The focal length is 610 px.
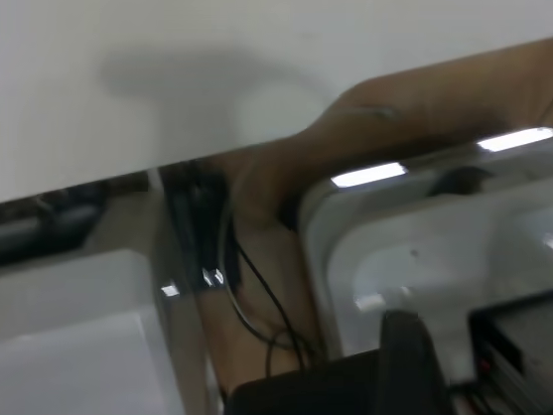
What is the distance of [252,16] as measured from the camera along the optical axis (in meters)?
0.384

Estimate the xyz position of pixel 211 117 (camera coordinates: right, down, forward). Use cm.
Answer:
(-4.2, -5.8, 39.6)

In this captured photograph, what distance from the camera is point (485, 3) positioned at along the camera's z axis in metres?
0.400

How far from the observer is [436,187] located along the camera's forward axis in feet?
1.481

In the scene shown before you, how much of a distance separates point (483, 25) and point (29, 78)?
291 millimetres

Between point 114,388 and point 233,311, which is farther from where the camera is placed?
point 233,311

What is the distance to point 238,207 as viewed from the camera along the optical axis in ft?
1.586

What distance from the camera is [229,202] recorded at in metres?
0.481

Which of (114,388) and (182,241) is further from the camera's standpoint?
(182,241)

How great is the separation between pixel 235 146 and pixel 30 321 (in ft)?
0.531

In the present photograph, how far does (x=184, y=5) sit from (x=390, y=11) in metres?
0.131

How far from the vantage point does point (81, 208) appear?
17.19 inches

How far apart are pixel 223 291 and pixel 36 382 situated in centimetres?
18.1

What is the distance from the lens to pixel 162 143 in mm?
397

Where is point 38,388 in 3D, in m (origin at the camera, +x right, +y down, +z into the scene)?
(-0.134, 0.103, 0.351)

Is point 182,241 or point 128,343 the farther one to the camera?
point 182,241

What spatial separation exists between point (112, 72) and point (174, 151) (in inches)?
2.37

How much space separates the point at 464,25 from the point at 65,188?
28.1 cm

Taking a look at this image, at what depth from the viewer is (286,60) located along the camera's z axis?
393 millimetres

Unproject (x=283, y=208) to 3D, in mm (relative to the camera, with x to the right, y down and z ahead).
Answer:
(6, 1, 488)

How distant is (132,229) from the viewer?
39.5 centimetres
